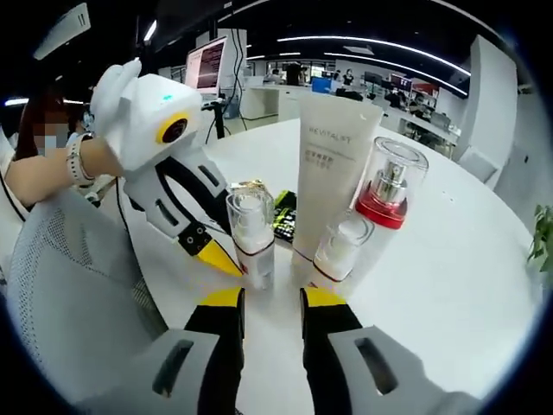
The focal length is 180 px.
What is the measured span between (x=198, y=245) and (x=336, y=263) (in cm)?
10.7

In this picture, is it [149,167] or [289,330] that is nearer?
[149,167]

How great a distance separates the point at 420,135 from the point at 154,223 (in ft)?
11.905

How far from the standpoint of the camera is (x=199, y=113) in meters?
0.116

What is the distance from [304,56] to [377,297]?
19.341 ft

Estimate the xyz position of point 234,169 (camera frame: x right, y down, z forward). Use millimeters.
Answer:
(-89, -88, 401)

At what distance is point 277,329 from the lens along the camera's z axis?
156 millimetres

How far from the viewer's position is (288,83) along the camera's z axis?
3.249m

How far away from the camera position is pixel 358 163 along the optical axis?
0.109 metres

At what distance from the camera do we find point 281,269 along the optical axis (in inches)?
8.39

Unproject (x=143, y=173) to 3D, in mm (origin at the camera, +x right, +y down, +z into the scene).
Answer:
(-103, -27, 115)

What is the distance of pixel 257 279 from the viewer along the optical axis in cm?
16.9

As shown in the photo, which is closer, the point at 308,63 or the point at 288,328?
the point at 288,328

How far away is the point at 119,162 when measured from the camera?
92 millimetres

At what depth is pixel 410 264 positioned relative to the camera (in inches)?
8.01

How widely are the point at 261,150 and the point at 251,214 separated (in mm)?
397

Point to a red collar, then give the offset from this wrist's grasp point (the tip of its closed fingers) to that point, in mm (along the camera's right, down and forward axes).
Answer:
[380, 211], offset (57, -53, -24)

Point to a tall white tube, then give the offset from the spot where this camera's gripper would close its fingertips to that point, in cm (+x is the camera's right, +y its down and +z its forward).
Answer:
[333,173], offset (3.0, -8.0, -0.6)

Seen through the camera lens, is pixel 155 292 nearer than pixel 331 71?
Yes
